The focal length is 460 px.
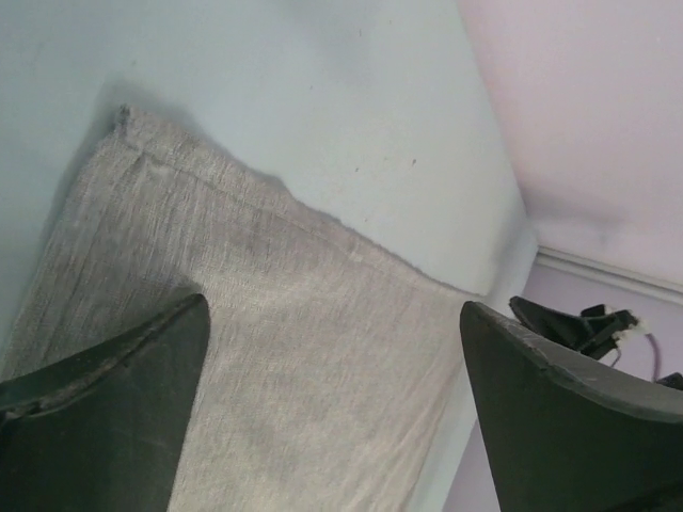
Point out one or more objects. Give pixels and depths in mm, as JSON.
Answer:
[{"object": "cloth", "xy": [311, 352], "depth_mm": 223}]

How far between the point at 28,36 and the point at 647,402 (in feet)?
0.420

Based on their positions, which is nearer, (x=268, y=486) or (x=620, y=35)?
(x=268, y=486)

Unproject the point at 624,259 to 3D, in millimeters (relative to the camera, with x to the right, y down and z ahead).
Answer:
(442, 6, 713)

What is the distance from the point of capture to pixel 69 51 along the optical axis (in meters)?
0.096

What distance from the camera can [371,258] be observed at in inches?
9.68

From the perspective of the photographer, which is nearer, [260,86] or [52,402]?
[52,402]

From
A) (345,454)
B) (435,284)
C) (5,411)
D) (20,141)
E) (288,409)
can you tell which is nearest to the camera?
(5,411)

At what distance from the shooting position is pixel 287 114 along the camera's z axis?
0.157m

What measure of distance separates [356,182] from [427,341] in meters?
0.208

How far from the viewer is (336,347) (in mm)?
243

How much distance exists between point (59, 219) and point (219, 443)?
0.116 metres

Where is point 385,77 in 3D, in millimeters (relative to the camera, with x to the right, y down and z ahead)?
(19, -79, 202)

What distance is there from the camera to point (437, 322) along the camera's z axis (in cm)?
38.3

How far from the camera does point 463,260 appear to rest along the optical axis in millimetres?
390

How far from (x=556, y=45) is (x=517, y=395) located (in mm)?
253

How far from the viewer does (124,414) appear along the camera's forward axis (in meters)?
0.092

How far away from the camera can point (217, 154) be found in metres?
0.138
